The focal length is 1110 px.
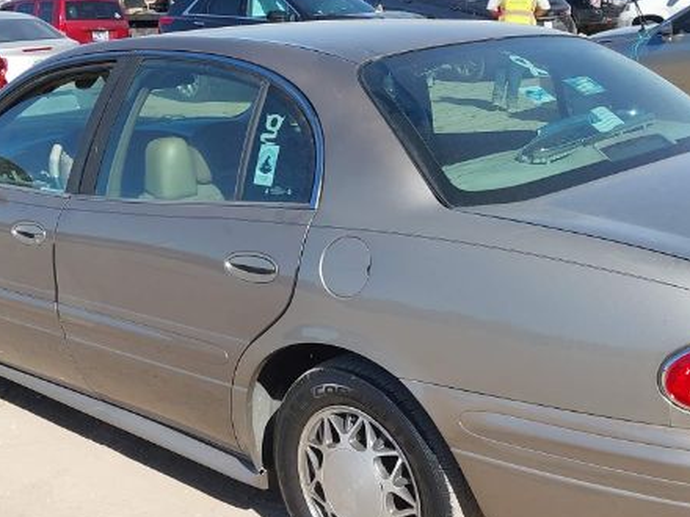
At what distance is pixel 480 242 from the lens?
2.76 metres

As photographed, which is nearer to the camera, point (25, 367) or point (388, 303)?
point (388, 303)

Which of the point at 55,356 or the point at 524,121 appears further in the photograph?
the point at 55,356

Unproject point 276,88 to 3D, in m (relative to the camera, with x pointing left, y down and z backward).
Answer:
(0.21, -0.52, -3.44)

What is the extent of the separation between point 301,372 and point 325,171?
2.03 feet

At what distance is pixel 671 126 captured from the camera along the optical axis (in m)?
3.57

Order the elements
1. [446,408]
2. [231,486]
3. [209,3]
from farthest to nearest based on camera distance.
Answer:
1. [209,3]
2. [231,486]
3. [446,408]

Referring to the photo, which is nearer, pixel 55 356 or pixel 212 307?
pixel 212 307

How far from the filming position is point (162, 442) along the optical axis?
3798mm

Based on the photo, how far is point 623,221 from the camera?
2690 mm

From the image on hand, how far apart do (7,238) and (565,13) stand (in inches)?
558

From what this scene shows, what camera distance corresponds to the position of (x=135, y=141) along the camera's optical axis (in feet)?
12.7

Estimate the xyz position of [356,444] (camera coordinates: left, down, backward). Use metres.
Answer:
(-0.03, 0.53, -3.11)

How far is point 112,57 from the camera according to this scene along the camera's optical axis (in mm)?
4044

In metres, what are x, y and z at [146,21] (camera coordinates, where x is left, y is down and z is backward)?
(3.29, -3.94, -18.87)

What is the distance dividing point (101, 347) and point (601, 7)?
62.8 ft

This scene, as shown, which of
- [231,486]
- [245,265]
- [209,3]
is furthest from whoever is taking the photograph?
[209,3]

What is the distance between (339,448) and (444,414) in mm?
485

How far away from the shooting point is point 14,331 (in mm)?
4332

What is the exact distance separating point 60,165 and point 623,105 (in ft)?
6.67

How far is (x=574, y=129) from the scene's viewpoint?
3.37 meters

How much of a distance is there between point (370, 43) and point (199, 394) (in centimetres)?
124

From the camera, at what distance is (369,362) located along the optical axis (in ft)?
9.85
